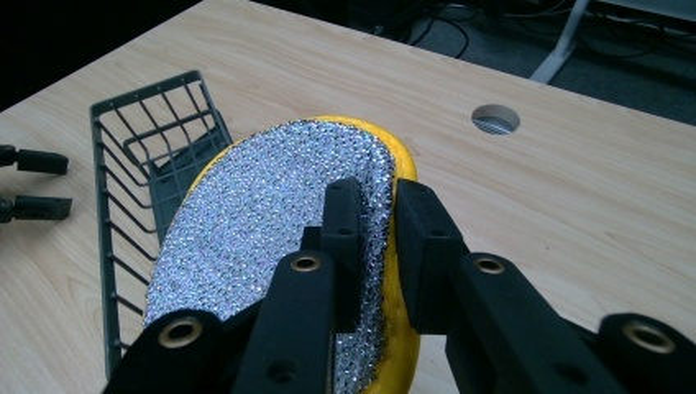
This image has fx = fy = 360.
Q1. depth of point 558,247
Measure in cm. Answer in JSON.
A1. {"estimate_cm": 28.6}

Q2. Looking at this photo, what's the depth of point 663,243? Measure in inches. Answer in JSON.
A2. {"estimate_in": 11.1}

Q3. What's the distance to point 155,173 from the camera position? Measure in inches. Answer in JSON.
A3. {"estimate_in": 12.9}

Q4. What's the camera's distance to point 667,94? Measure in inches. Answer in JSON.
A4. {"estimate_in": 52.5}

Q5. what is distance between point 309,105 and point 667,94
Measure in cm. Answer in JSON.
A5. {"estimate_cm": 157.5}

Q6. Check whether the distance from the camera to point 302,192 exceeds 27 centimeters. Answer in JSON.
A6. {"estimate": false}

